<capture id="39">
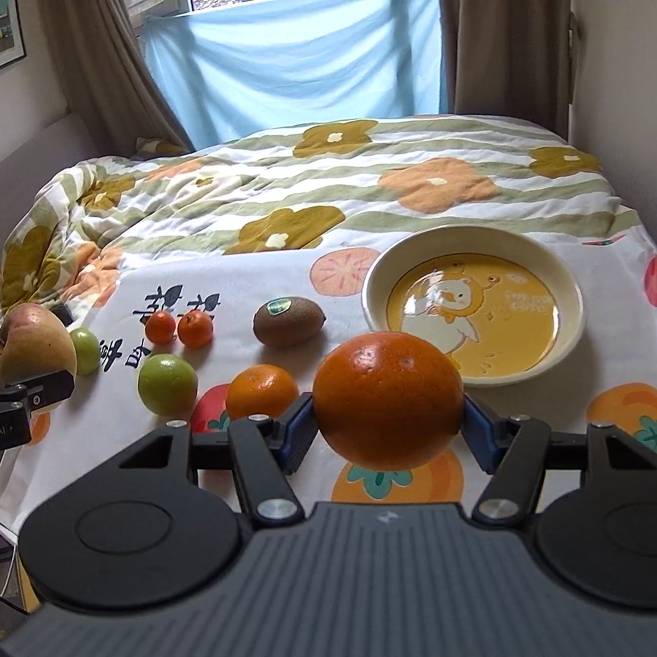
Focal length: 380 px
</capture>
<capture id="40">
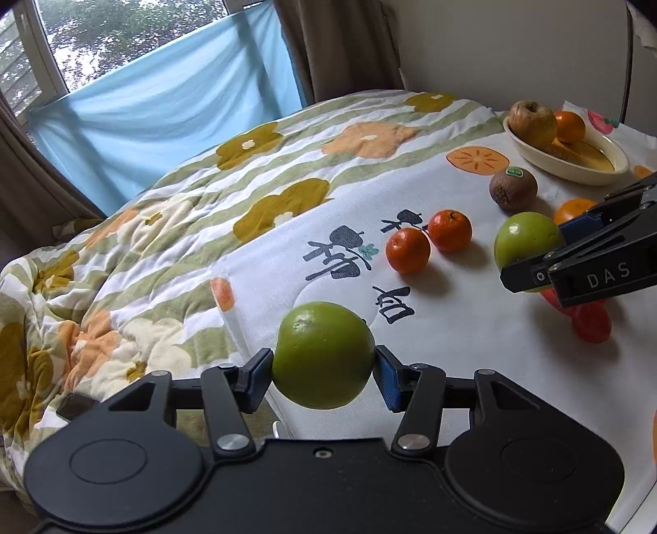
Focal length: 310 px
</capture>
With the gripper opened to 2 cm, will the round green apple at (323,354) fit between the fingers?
No
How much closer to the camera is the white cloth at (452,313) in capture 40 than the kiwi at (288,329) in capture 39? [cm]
10.9 cm
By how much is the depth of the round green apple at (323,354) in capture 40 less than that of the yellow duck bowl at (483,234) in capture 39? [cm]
26.7 cm
